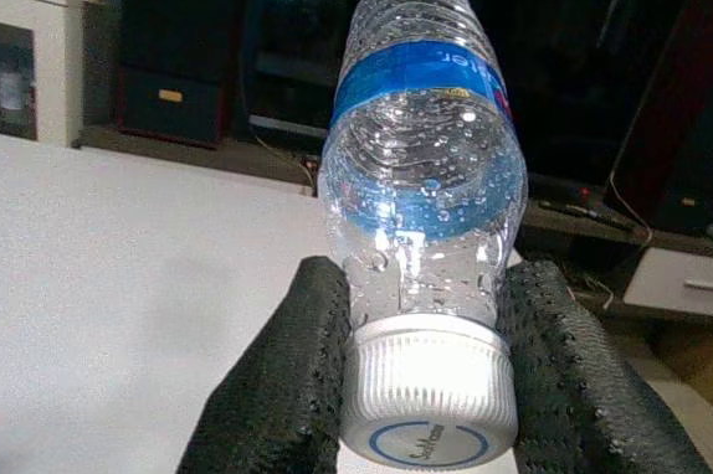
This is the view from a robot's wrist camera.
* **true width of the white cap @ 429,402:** 27 mm
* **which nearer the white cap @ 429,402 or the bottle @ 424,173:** the white cap
